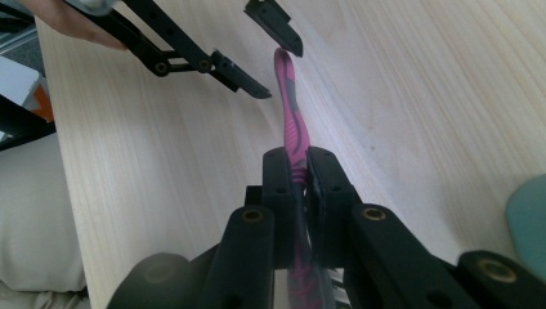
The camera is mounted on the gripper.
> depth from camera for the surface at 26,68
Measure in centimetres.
roughly 83.5 cm
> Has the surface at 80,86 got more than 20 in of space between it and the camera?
no
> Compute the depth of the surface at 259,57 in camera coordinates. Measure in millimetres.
roughly 232 mm
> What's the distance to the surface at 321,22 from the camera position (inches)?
roughly 9.2 in
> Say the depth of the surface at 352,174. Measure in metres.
roughly 0.202 m
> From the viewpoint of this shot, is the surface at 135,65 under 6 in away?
no
